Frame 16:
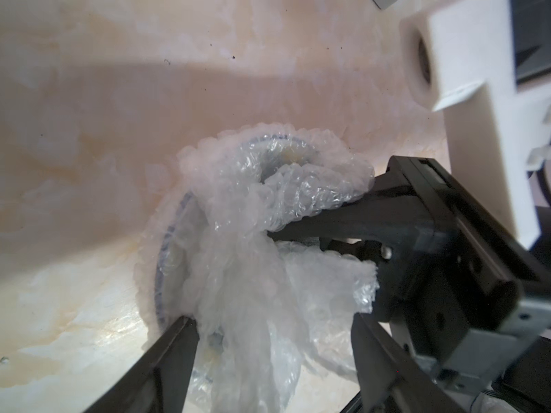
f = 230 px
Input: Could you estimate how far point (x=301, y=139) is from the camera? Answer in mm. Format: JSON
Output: {"result_mm": 114}
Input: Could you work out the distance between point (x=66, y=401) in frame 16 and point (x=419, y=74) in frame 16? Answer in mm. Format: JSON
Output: {"result_mm": 223}
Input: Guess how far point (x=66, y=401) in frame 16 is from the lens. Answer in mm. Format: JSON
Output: {"result_mm": 126}
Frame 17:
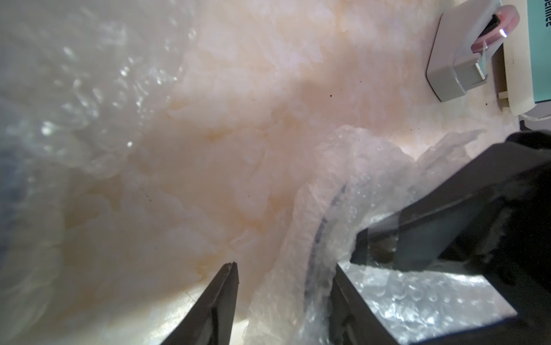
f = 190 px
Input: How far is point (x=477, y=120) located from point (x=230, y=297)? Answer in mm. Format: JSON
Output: {"result_mm": 427}
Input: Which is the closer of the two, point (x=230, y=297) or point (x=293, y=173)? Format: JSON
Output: {"result": "point (x=230, y=297)"}
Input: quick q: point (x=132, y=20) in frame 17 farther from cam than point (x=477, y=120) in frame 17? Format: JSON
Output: {"result": false}
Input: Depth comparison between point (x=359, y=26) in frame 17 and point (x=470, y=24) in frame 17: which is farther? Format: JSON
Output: {"result": "point (x=470, y=24) in frame 17"}
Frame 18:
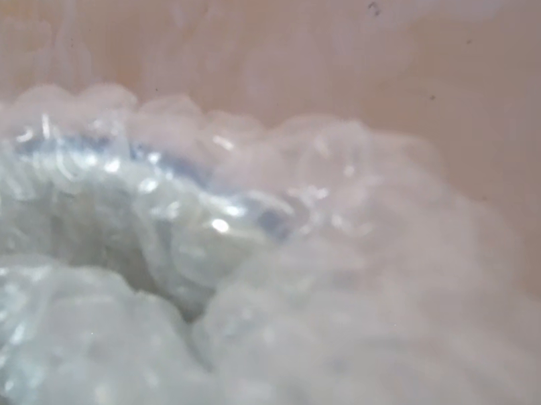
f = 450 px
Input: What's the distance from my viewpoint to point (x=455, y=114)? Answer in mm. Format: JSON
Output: {"result_mm": 101}
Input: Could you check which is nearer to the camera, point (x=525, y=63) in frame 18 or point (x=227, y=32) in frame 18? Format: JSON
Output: {"result": "point (x=525, y=63) in frame 18"}
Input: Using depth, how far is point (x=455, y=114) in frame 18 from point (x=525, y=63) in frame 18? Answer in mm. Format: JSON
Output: {"result_mm": 14}
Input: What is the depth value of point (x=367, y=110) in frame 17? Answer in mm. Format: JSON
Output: {"result_mm": 180}
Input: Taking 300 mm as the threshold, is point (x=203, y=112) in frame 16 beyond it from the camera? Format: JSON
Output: {"result": false}
